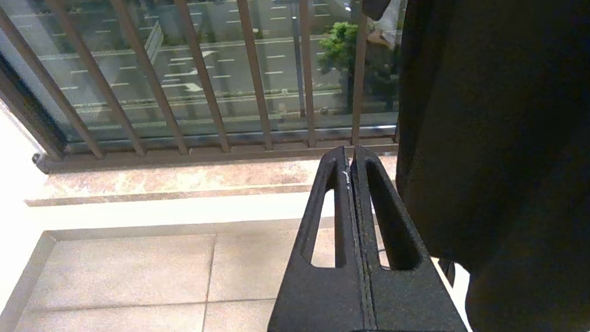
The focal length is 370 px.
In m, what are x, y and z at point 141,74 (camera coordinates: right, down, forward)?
(-0.369, -0.223, 0.938)

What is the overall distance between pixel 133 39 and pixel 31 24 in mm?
219

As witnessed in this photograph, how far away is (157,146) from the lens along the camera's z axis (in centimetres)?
111.4

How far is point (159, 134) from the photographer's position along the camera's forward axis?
1.105 m

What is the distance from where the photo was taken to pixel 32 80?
3.205 feet

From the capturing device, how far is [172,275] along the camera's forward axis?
1.226 meters

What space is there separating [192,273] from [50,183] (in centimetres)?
49.7

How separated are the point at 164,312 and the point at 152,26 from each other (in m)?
0.814

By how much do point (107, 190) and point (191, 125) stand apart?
313mm

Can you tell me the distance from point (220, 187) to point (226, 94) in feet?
0.887

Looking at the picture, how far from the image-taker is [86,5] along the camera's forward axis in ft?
2.661

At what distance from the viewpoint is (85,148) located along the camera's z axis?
3.747 ft

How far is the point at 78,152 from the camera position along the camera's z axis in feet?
3.768

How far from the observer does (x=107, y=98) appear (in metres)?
0.970

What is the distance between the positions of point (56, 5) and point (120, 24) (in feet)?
0.401

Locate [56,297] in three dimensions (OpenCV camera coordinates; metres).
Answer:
(-0.749, 0.415, 1.212)

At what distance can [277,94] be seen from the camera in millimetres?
1001

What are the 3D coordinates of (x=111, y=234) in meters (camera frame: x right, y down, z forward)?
(-0.616, 0.232, 1.299)
